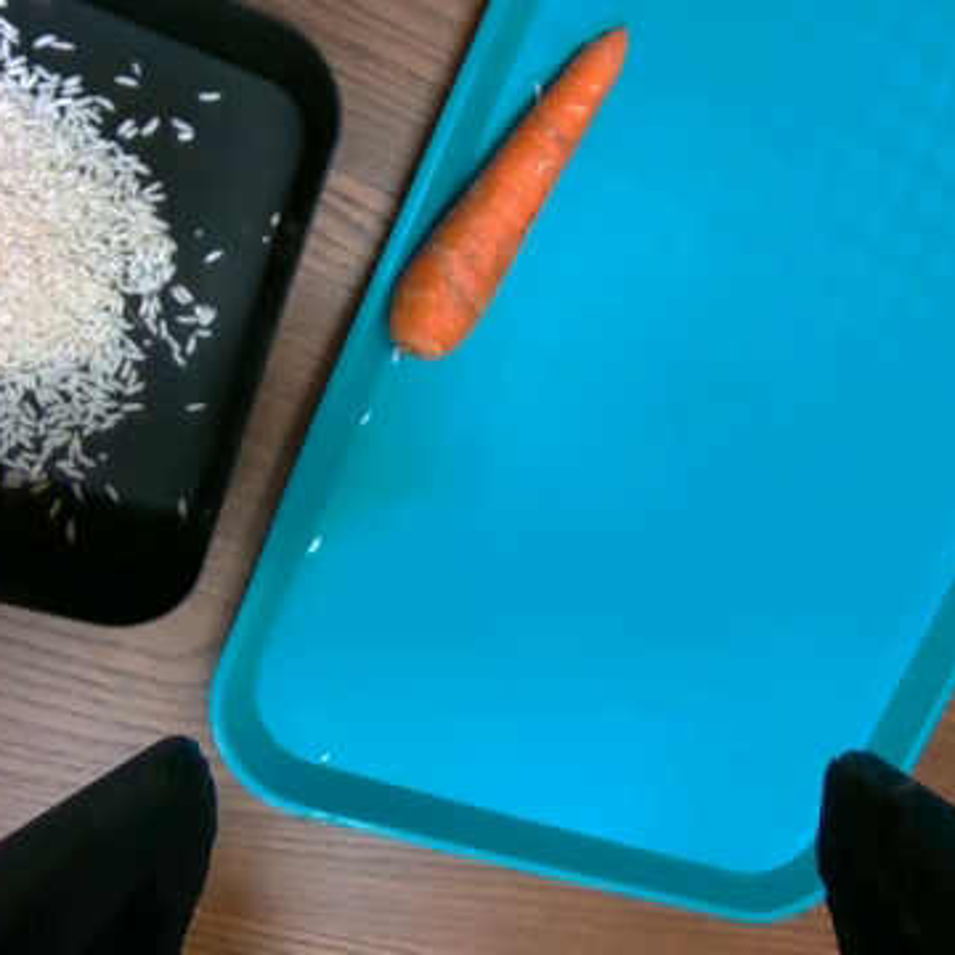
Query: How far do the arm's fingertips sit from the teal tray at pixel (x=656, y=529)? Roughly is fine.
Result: Roughly 26 cm.
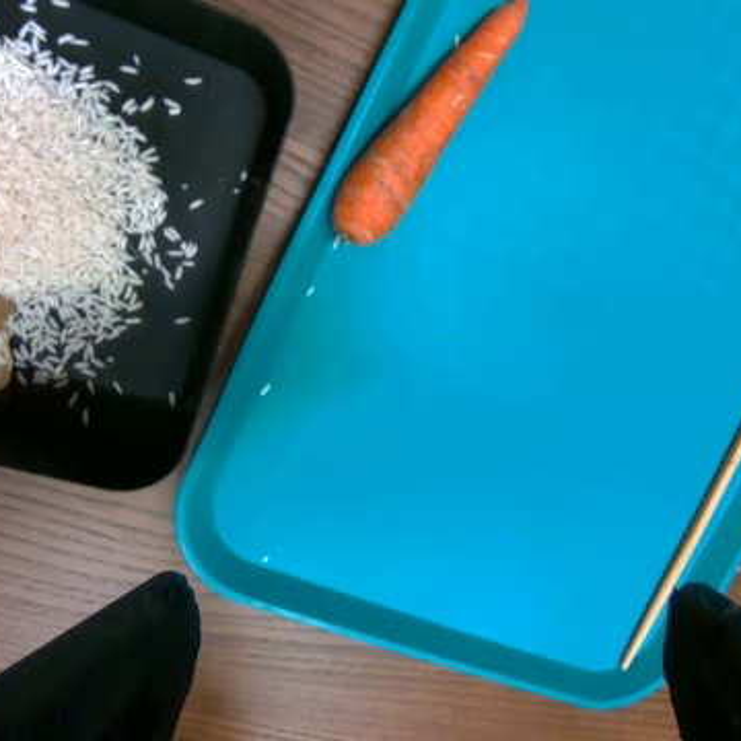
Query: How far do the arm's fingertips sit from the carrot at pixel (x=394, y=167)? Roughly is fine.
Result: Roughly 22 cm.
